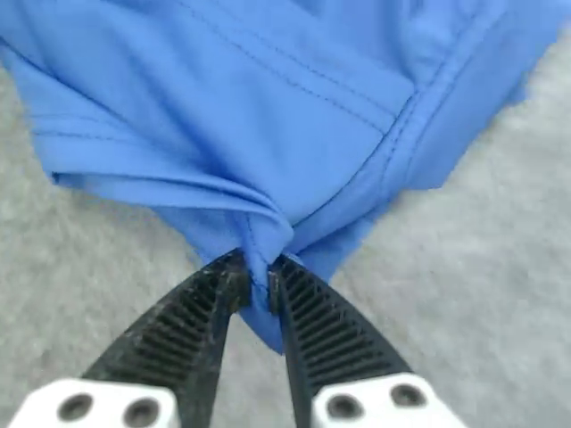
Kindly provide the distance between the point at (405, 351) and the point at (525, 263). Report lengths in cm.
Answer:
Roughly 6.1 centimeters
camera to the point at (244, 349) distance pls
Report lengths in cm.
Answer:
Roughly 16.9 centimeters
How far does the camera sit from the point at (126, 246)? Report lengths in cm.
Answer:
Roughly 15.8 centimeters
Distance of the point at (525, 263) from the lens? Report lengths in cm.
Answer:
Roughly 16.8 centimeters
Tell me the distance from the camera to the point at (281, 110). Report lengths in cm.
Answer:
Roughly 14.8 centimeters
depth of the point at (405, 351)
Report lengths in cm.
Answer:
Roughly 17.3 centimeters
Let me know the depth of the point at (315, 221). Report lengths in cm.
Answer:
Roughly 14.7 centimeters
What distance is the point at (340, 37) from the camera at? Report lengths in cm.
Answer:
Roughly 14.9 centimeters
